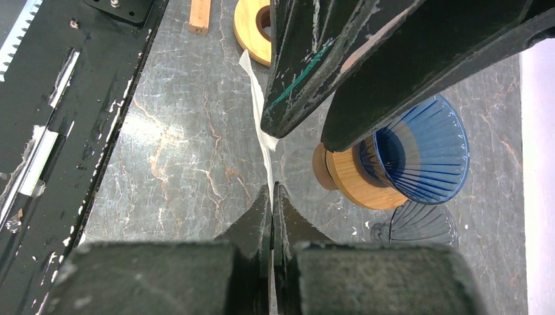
What's the depth of point (461, 88) in this frame? A rough figure will do. Answer in a sentence.

Looking through the camera, point (461, 88) is about 544 millimeters away.

Let me know how far beyond point (269, 116) point (298, 183) sits along the viewing direction. A rough figure will do. Answer in a sentence.

The difference in camera distance, point (298, 183) minus point (269, 116), is 283 millimeters.

Find the distance between point (479, 198) and the camera. A rough figure will do. Answer in a sentence.

The distance between the lens and point (479, 198) is 506 millimeters.

